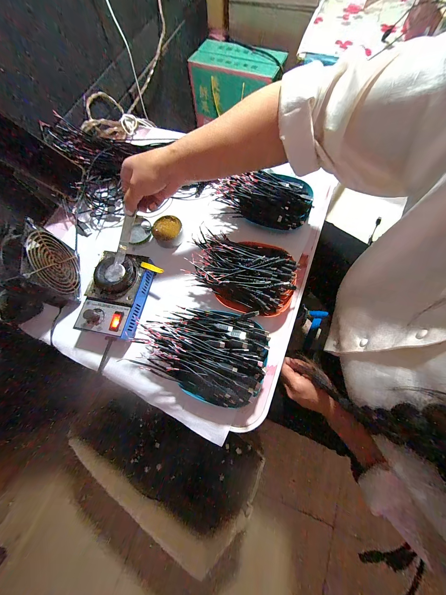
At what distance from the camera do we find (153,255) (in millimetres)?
441

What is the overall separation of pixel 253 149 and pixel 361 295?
25.9 centimetres

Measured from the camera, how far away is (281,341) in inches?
14.11

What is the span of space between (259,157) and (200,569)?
77.1cm

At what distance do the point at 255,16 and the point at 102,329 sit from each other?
1153mm

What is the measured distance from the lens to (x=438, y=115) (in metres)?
0.169

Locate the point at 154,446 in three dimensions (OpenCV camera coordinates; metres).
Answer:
(-0.197, 0.428, 0.586)

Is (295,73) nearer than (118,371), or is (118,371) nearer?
(295,73)

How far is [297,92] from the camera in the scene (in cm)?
24.2

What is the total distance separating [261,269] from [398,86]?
235mm

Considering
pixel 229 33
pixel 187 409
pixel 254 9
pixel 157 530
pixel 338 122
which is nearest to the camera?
pixel 338 122

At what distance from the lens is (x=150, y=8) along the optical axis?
1.990 ft

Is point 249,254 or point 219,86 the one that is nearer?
point 249,254

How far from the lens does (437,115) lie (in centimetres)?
16.9

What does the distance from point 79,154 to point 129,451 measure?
29.54 inches

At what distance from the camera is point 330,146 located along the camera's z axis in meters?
0.257

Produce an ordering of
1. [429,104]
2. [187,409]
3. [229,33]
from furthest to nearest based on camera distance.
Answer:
[229,33] > [187,409] > [429,104]

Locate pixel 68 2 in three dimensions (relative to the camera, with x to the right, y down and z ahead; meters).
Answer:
(-0.313, -0.597, 0.412)

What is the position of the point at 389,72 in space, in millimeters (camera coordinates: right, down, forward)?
(162, -219, 198)

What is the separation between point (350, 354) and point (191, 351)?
227mm

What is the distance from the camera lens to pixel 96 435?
53.8cm

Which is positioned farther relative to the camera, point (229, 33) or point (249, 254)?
point (229, 33)

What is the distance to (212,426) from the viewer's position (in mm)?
312
